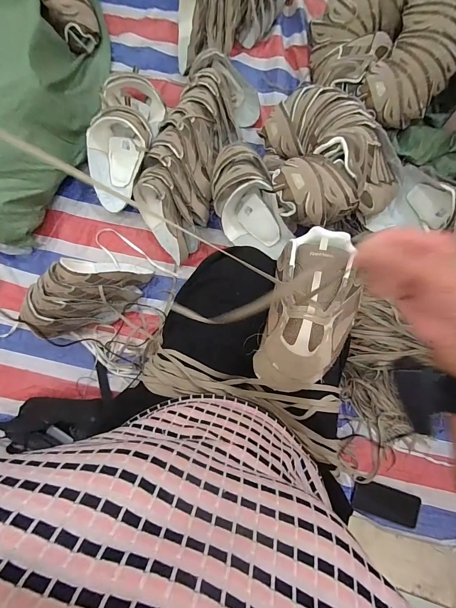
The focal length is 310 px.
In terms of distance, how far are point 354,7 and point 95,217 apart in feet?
2.85

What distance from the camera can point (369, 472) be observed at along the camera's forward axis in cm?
79.3

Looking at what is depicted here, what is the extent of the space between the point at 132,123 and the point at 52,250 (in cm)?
41.5

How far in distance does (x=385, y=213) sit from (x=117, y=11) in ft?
3.30

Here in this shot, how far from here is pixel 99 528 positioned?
0.18 meters

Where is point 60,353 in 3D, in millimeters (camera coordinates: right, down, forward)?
(-445, 131, 824)

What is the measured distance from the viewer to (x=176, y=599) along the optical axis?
0.516ft

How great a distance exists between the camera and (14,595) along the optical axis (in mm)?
145

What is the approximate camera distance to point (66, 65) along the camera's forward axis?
2.693 feet

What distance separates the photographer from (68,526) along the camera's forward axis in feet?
0.58

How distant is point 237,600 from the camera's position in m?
0.17

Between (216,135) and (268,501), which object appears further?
(216,135)

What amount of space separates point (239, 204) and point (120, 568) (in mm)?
784

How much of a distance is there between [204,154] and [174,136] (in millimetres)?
84

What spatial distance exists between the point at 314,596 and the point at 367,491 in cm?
117.3

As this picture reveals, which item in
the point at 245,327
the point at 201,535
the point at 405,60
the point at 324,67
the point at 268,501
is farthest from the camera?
the point at 324,67

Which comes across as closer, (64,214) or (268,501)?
(268,501)

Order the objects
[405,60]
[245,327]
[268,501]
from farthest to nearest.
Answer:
[405,60], [245,327], [268,501]

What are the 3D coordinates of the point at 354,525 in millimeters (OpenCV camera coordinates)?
(311, 543, 764)

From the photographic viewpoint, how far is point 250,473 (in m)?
0.26

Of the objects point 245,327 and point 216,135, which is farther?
point 216,135

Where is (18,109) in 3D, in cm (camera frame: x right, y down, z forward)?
(-47.0, -43.5, 69.6)

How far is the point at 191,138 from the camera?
0.78 m
